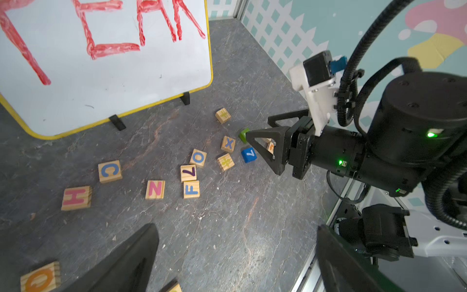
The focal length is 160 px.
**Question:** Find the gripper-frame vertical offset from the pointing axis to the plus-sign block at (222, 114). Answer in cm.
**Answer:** Move the gripper 4.6 centimetres down.

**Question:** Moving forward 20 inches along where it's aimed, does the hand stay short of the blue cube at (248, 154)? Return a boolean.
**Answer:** false

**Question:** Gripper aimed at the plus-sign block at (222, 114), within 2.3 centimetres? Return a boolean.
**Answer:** false

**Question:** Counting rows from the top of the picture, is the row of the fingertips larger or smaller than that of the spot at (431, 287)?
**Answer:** The row number is smaller for the fingertips.

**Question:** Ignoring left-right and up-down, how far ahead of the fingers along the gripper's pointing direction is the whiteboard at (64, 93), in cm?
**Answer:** 19.2 centimetres in the pointing direction.

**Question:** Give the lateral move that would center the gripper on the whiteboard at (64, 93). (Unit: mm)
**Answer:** Just about 263 millimetres left.

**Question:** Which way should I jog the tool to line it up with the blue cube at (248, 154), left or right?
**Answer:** Looks like right.

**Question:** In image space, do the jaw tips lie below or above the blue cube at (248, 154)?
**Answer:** The jaw tips appear below the blue cube at (248, 154) in the picture.

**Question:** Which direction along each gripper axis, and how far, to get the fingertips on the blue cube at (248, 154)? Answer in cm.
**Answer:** It's 3.4 centimetres right, 12.1 centimetres down and 28.4 centimetres forward in the gripper's frame.

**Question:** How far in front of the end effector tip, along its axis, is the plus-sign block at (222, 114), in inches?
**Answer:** 13.6 inches or so.

